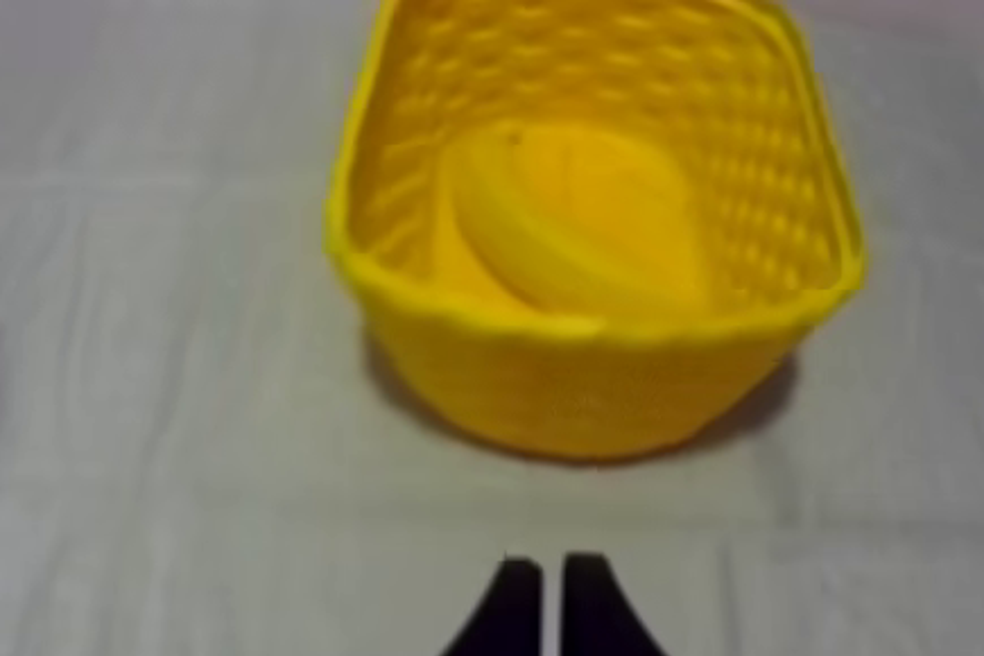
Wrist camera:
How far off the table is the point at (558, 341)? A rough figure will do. It's 10 cm up.
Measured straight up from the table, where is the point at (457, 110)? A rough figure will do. Its height is 3 cm.
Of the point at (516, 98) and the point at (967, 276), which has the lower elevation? It's the point at (967, 276).
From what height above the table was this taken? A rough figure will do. It's 31 cm up.
